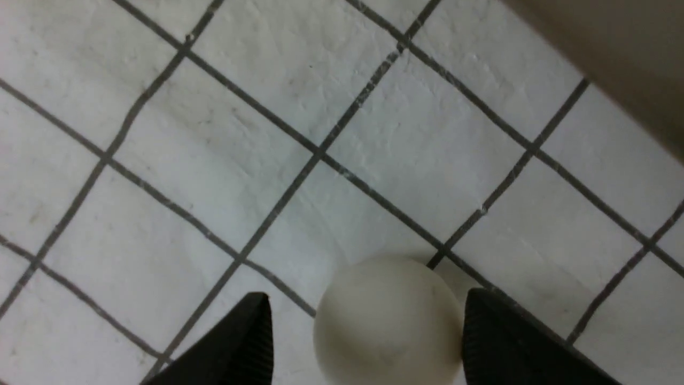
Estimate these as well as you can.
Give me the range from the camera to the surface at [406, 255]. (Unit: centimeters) 14.7 centimeters
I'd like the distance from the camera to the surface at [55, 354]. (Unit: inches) 5.9 inches
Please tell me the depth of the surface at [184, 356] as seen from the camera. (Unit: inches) 3.4 inches
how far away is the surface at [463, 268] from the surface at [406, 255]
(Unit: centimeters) 1.8 centimeters
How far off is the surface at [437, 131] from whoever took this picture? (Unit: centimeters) 14.2 centimeters
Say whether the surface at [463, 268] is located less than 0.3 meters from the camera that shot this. yes
